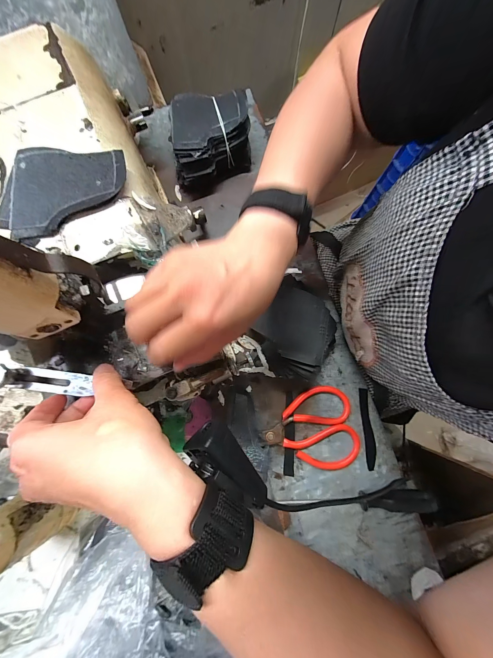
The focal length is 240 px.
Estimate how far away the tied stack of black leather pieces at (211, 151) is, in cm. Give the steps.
Edges: (195, 94), (195, 199)
Physical size ≈ 16.7 cm
Apparent size = 199 − 94 = 105 px
Depth = focal length × physical size / apparent size = 240 × 16.7 / 105 = 38.2 cm
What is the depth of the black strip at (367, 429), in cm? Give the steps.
Edges: (362, 387), (373, 470)
Physical size ≈ 11.7 cm
Apparent size = √((373 − 362)² + (470 − 387)²) = 84 px
Depth = focal length × physical size / apparent size = 240 × 11.7 / 84 = 33.4 cm
